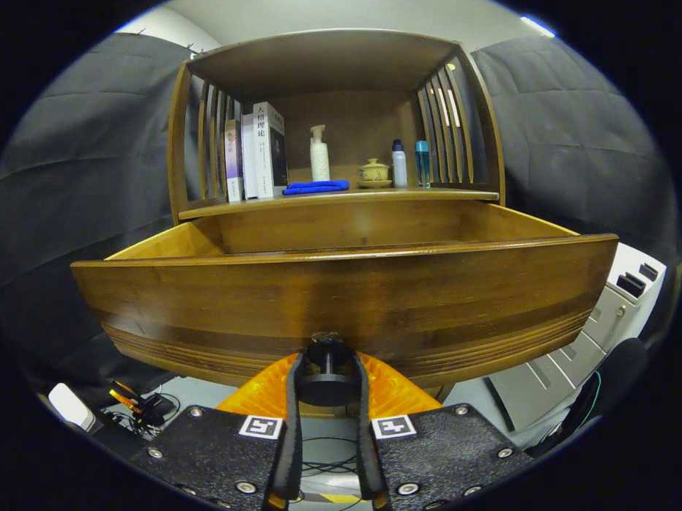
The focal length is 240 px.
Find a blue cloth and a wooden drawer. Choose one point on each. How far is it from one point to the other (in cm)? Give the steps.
Blue cloth: at (316, 187), depth ≈ 51.2 cm
Wooden drawer: at (343, 292), depth ≈ 13.4 cm
Gap in the image plane ≈ 20.4 cm
Depth gap = 51.2 - 13.4 = 37.8 cm
Distance = sqrt(gap in the image plane^2 + depth gap^2) = sqrt(20.4^2 + 37.8^2) = 43.0 cm
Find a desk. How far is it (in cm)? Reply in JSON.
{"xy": [423, 195], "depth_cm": 31.4}
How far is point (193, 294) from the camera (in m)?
0.143
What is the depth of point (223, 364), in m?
0.163
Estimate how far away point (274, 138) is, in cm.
49.3
